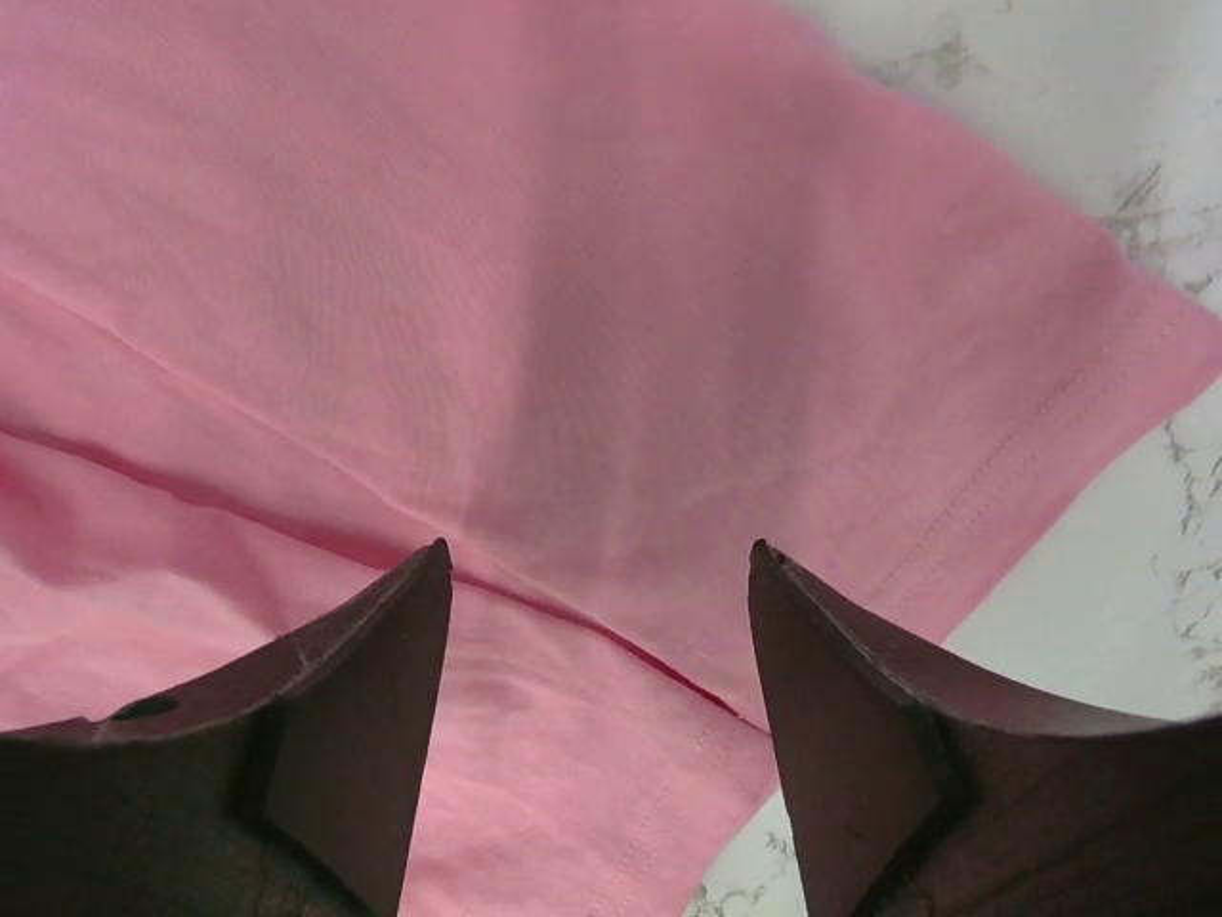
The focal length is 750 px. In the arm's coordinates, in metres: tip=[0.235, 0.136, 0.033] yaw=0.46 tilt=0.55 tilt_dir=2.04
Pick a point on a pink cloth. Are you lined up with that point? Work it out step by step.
Pink cloth: at (604, 295)
Going straight down, the gripper lands at: (598, 518)
Offset right in the image: about 0.002 m
Offset up in the image: about 0.051 m
Image right, in the arm's axes = (cos(yaw), sin(yaw)) = (cos(0.46), sin(0.46)) = (0.896, 0.444)
Image up, in the arm's axes = (-sin(yaw), cos(yaw)) = (-0.444, 0.896)
Move = offset right * image right + offset up * image up = 0.002 * (0.896, 0.444) + 0.051 * (-0.444, 0.896) = (-0.021, 0.047) m
Target = tip + move = (0.235, 0.136) + (-0.021, 0.047) = (0.214, 0.183) m
Length of the move = sqrt((-0.021)^2 + 0.047^2) = 0.051 m
Lined up (within 0.02 m)? 0.051 >= 0.02, so no
